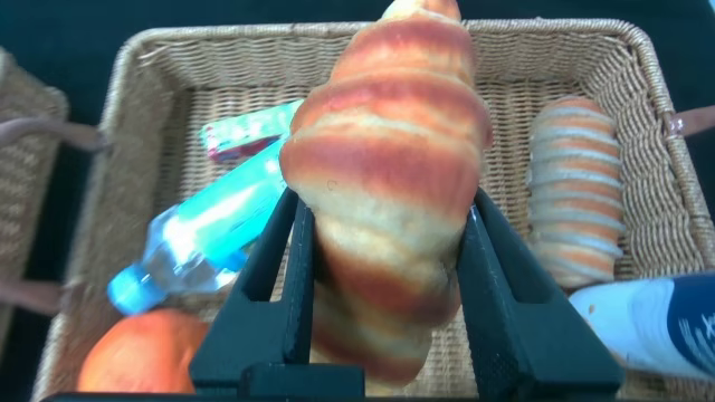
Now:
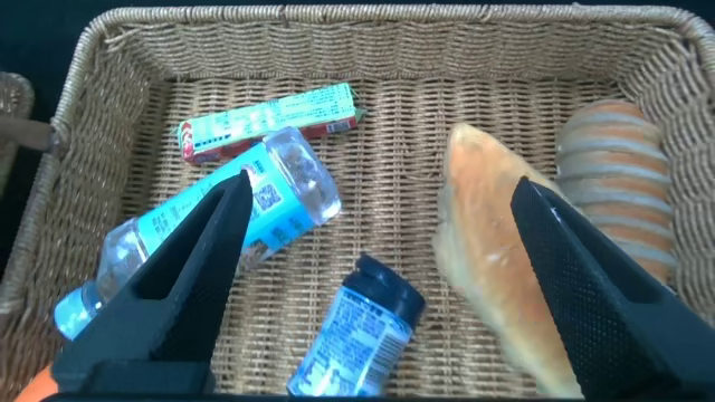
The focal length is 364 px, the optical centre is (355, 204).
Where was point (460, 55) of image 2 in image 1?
hidden
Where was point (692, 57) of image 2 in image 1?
[634, 60]
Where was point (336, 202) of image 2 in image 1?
hidden
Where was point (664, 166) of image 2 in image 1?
[616, 151]
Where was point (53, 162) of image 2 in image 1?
[103, 161]
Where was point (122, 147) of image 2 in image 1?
[152, 149]
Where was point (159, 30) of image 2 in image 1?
[185, 46]
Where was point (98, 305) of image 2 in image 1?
[145, 280]
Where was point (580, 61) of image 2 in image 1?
[547, 65]
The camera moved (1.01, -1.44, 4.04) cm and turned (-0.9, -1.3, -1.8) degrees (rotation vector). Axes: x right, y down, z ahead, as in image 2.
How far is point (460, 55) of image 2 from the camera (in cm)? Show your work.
Same point in image 1: hidden, so can't triangulate
Depth ≈ 26.2 cm
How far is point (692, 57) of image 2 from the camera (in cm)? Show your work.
Same point in image 1: (634, 60)
Lens distortion: small
With the camera's turn undone = (634, 60) rotated by (0.9, 1.3, 1.8) degrees = (654, 60)
Parallax in x = 654 − 692 = -38 px
Pixels from centre = 654 − 355 = 299 px
Depth = (focal length × move right − pixels from centre × move ahead) ÷ parallax = (364 × 1.01 − 299 × 4.04) ÷ (-38) = (367.64 − 1207.96) ÷ (-38) = -840.32 ÷ (-38) = 22.1 cm
